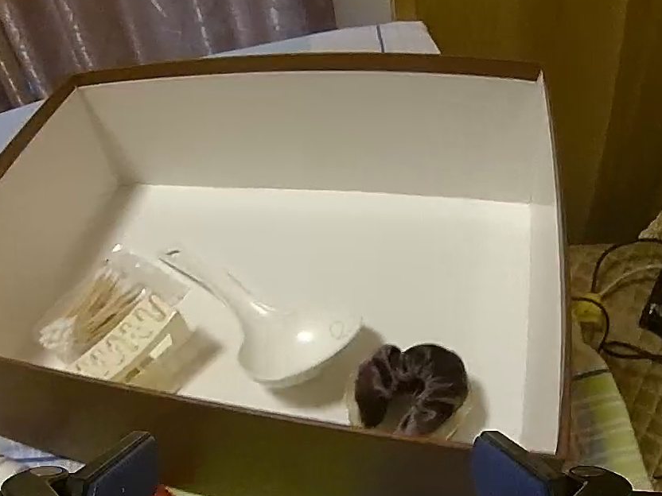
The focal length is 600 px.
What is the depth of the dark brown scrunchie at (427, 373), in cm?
29.7
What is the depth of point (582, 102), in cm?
70.8
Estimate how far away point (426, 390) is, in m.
0.287
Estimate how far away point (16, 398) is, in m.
0.266
